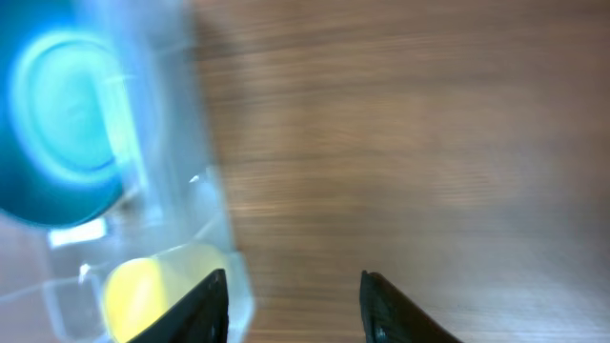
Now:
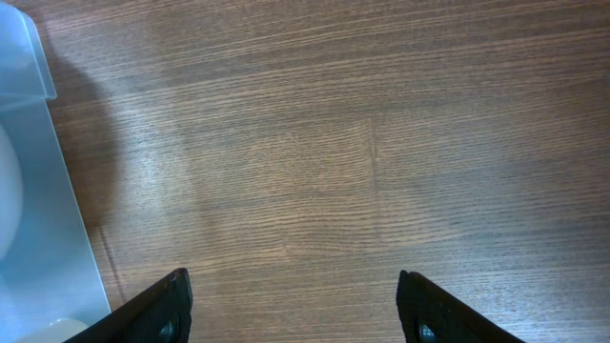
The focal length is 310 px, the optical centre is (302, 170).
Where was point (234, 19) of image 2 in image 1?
out of view
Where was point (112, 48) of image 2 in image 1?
[249, 14]
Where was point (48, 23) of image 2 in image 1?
out of view
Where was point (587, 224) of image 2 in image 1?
out of view
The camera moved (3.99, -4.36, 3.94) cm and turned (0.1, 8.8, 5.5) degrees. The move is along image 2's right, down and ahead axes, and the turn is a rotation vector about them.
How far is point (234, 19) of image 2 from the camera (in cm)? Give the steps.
Match in image 1: out of view, so can't triangulate
Depth by eye ≈ 22.9 cm
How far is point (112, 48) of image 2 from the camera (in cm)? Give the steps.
Match in image 1: (249, 14)
Lens distortion: small
With the camera's turn undone = (249, 14) rotated by (-0.1, -8.8, -5.5) degrees = (183, 16)
Shift in x = 183 - 112 = 71 px
Pixels from centre = 183 - 302 = -119 px
Depth = (focal length × move right - pixels from centre × move ahead) / shift = (310 × 3.99 - (-119) × 3.94) / 71 = (1236.9 - (-468.86)) / 71 = 1705.76 / 71 = 24.0 cm
